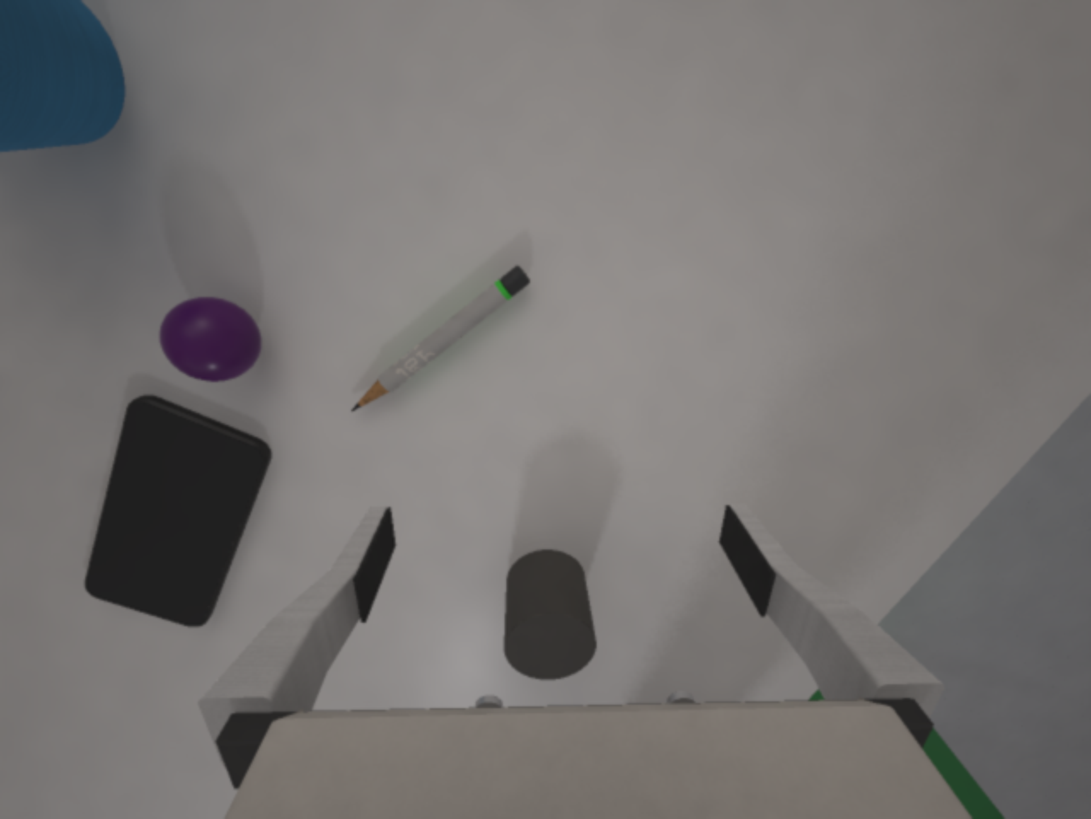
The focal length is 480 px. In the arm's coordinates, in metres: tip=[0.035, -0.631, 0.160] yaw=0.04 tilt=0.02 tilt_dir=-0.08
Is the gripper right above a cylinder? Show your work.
Cylinder: at (548, 616)
Where the gripper would land: (543, 389)
Error right in the image: about 0.002 m
Error up in the image: about -0.112 m
Image right, in the arm's axes = (cos(yaw), sin(yaw)) = (cos(0.04), sin(0.04)) = (0.999, 0.040)
Image up, in the arm's axes = (-sin(yaw), cos(yaw)) = (-0.040, 0.999)
Move = error right * image right + error up * image up = 0.002 * (0.999, 0.040) + (-0.112) * (-0.040, 0.999) = (0.006, -0.112) m
Goal = tip + move = (0.035, -0.631) + (0.006, -0.112) = (0.041, -0.743) m
Distance to move = sqrt(0.006^2 + (-0.112)^2) = 0.112 m
Lined up (within 0.02 m)? 0.112 >= 0.02, so no
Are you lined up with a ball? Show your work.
Ball: at (210, 338)
Where the gripper would land: (543, 389)
Error right in the image: about -0.149 m
Error up in the image: about 0.039 m
Image right, in the arm's axes = (cos(yaw), sin(yaw)) = (cos(0.04), sin(0.04)) = (0.999, 0.040)
Image up, in the arm's axes = (-sin(yaw), cos(yaw)) = (-0.040, 0.999)
Move = error right * image right + error up * image up = -0.149 * (0.999, 0.040) + 0.039 * (-0.040, 0.999) = (-0.150, 0.033) m
Goal = tip + move = (0.035, -0.631) + (-0.150, 0.033) = (-0.115, -0.598) m
Distance to move = sqrt((-0.150)^2 + 0.033^2) = 0.154 m
Lined up (within 0.02 m)? 0.154 >= 0.02, so no
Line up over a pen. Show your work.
Pen: at (447, 335)
Where the gripper would land: (543, 389)
Error right in the image: about -0.049 m
Error up in the image: about 0.033 m
Image right, in the arm's axes = (cos(yaw), sin(yaw)) = (cos(0.04), sin(0.04)) = (0.999, 0.040)
Image up, in the arm's axes = (-sin(yaw), cos(yaw)) = (-0.040, 0.999)
Move = error right * image right + error up * image up = -0.049 * (0.999, 0.040) + 0.033 * (-0.040, 0.999) = (-0.050, 0.031) m
Goal = tip + move = (0.035, -0.631) + (-0.050, 0.031) = (-0.015, -0.600) m
Distance to move = sqrt((-0.050)^2 + 0.031^2) = 0.059 m
Lined up before the move (within 0.02 m)? 0.059 >= 0.02, so no
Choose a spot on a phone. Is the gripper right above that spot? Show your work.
Phone: at (174, 511)
Where the gripper would land: (543, 389)
Error right in the image: about -0.213 m
Error up in the image: about -0.071 m
Image right, in the arm's axes = (cos(yaw), sin(yaw)) = (cos(0.04), sin(0.04)) = (0.999, 0.040)
Image up, in the arm's axes = (-sin(yaw), cos(yaw)) = (-0.040, 0.999)
Move = error right * image right + error up * image up = -0.213 * (0.999, 0.040) + (-0.071) * (-0.040, 0.999) = (-0.210, -0.079) m
Goal = tip + move = (0.035, -0.631) + (-0.210, -0.079) = (-0.175, -0.710) m
Distance to move = sqrt((-0.210)^2 + (-0.079)^2) = 0.224 m
Lined up (within 0.02 m)? 0.224 >= 0.02, so no
